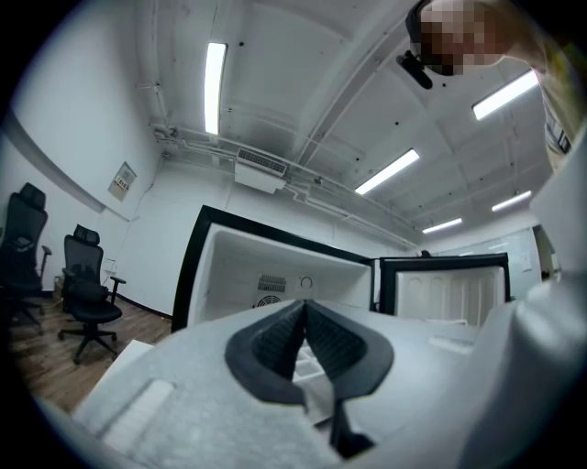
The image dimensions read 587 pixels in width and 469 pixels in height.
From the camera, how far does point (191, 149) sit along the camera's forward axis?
2.15 metres

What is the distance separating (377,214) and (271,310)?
14.893ft

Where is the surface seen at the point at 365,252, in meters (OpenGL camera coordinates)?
(2.017, -0.565, -3.802)

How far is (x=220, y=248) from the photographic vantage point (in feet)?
0.79

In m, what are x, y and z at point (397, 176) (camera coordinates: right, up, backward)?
(2.409, 1.366, -2.745)

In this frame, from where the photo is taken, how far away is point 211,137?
195.8 centimetres

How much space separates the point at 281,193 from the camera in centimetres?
312.1

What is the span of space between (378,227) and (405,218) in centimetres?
176.8

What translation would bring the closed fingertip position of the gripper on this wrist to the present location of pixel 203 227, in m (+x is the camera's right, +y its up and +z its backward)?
(-0.140, 0.061, -0.063)

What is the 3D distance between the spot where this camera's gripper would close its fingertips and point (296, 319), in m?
0.02

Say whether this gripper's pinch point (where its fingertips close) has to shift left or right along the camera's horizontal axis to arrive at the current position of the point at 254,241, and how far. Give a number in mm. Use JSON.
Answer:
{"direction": "left", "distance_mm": 75}

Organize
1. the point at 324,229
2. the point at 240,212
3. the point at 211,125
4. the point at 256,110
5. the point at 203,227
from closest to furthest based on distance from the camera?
the point at 203,227 < the point at 211,125 < the point at 256,110 < the point at 240,212 < the point at 324,229

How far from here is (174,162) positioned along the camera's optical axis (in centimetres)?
225.5

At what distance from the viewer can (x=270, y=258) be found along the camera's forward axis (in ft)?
1.10

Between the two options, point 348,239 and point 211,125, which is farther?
point 348,239

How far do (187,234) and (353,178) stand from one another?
3.76 m

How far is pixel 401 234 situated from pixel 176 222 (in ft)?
20.82

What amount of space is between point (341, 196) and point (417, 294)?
3.34 metres

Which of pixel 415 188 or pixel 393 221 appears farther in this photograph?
pixel 393 221

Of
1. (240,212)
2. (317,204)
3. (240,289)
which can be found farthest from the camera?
(317,204)

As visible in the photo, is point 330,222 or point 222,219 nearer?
point 222,219

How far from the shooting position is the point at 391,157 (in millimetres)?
2312

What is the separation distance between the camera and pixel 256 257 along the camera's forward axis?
0.34 metres

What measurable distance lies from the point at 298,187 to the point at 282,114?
1380 millimetres

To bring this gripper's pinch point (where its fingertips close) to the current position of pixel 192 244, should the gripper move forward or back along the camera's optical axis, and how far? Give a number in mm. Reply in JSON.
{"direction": "forward", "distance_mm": 51}

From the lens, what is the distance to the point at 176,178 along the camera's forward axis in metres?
2.23

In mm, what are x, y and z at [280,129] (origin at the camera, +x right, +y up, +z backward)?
(-285, 1787, -2043)
